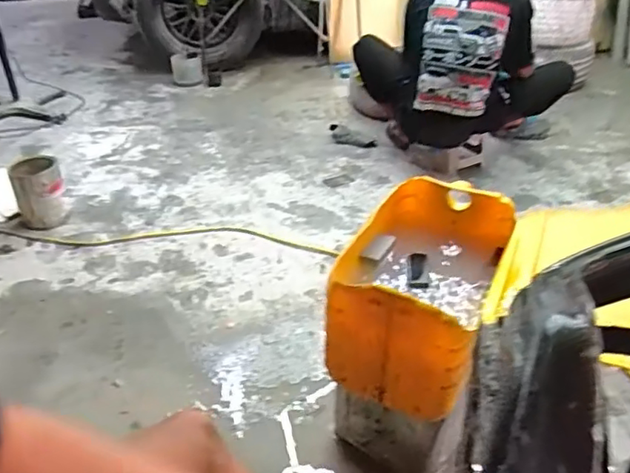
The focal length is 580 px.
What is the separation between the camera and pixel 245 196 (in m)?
2.23

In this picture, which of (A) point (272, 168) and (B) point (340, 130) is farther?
(B) point (340, 130)

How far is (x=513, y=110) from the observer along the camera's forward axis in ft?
7.34

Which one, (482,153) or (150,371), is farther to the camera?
(482,153)

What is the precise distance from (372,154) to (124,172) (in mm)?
1080

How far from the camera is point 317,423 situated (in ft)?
4.27

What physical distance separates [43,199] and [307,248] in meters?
0.94

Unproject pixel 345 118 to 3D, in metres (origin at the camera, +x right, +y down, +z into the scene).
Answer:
(0.154, -0.593, 2.883)

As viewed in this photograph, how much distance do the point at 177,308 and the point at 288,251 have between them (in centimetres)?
41.6

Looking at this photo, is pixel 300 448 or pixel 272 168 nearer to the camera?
pixel 300 448

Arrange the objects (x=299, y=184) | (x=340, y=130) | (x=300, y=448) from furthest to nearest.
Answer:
(x=340, y=130), (x=299, y=184), (x=300, y=448)

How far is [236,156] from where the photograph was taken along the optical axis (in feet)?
8.42

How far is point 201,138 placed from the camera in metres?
2.75

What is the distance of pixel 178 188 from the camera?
2294mm

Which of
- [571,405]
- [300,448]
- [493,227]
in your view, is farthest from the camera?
[300,448]

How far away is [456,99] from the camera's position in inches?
83.23

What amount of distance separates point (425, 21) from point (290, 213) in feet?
2.72

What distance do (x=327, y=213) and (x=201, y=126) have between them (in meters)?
1.05

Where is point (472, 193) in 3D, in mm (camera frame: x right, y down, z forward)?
(302, -82, 1101)

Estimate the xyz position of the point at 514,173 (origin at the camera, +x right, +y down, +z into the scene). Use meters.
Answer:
(0.833, -0.264, 2.398)

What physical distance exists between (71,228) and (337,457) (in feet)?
4.36

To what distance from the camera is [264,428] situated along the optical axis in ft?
4.29

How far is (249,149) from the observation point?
2.59 metres
